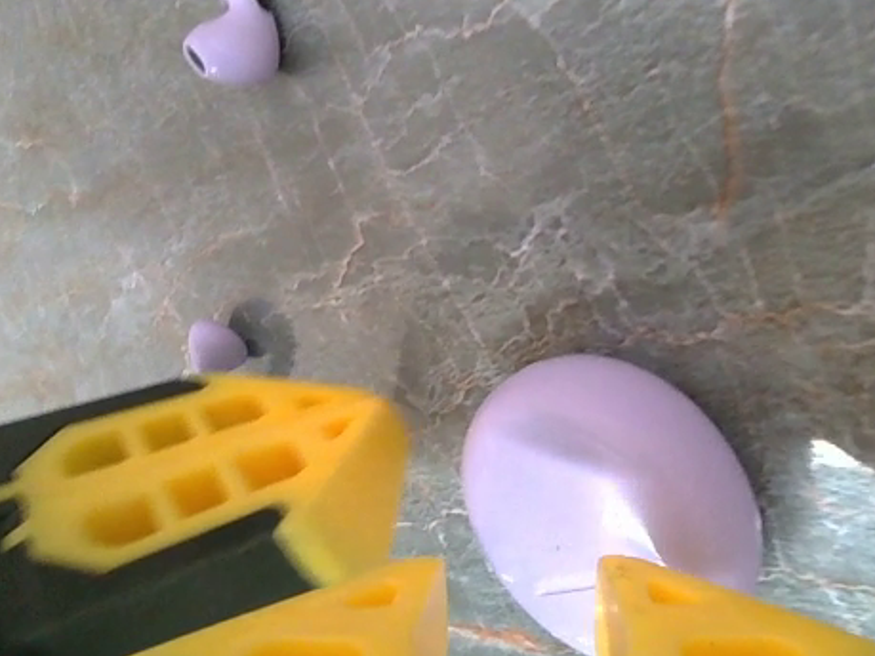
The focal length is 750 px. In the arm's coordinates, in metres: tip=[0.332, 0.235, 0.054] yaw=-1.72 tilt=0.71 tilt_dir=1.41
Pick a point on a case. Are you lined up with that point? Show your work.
Case: pixel (610, 477)
Going straight down, the gripper lands at: (589, 528)
Offset right in the picture ≈ 0.003 m
Offset up in the picture ≈ 0.009 m
Picture right, in the arm's axes = (cos(yaw), sin(yaw)) = (cos(-1.72), sin(-1.72)) = (-0.149, -0.989)
Picture up, in the arm's axes = (-sin(yaw), cos(yaw)) = (0.989, -0.149)
Move = offset right * picture right + offset up * picture up = 0.003 * (-0.149, -0.989) + 0.009 * (0.989, -0.149) = (0.008, -0.004) m
Target = tip + move = (0.332, 0.235) + (0.008, -0.004) = (0.340, 0.231) m
Distance to move = sqrt(0.008^2 + (-0.004)^2) = 0.009 m
Lined up (within 0.02 m)? 0.009 < 0.02, so yes
